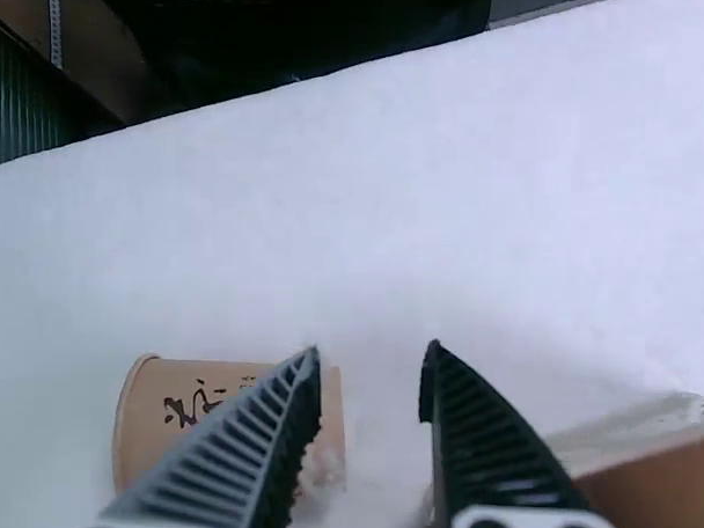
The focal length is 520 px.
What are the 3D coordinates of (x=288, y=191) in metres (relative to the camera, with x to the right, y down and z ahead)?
(-0.038, -0.043, 0.313)

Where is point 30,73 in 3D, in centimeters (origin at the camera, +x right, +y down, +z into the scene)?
(-53.6, -31.8, 87.0)

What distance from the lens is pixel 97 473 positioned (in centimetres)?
27.2

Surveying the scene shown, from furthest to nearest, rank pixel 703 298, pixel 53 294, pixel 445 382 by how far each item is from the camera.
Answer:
pixel 53 294 → pixel 703 298 → pixel 445 382

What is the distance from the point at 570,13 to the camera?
0.33 meters

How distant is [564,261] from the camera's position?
0.28 m

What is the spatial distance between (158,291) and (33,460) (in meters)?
0.11

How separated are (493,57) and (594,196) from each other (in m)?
0.11

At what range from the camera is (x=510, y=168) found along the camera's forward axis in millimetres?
301

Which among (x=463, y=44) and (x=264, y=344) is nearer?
(x=264, y=344)

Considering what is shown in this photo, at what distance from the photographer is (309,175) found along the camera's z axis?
315 mm

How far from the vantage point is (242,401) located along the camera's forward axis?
10.8cm

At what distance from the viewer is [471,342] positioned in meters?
0.27

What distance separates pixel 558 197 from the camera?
29.2 cm

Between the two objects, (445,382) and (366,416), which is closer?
(445,382)

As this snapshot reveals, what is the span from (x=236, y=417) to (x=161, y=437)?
4.74 inches

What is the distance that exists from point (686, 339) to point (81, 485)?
31.5cm

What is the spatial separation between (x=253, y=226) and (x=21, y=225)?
14.9 cm

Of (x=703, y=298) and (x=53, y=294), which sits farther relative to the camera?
(x=53, y=294)

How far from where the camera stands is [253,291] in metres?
0.29

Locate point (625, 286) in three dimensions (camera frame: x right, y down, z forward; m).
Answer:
(0.141, 0.012, 0.272)

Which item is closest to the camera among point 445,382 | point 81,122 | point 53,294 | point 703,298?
point 445,382

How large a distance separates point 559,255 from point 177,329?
0.21 m
